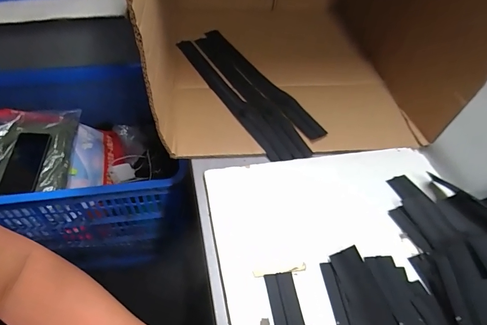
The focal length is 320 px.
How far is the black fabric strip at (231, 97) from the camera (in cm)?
54.3
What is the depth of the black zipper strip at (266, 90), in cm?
56.9
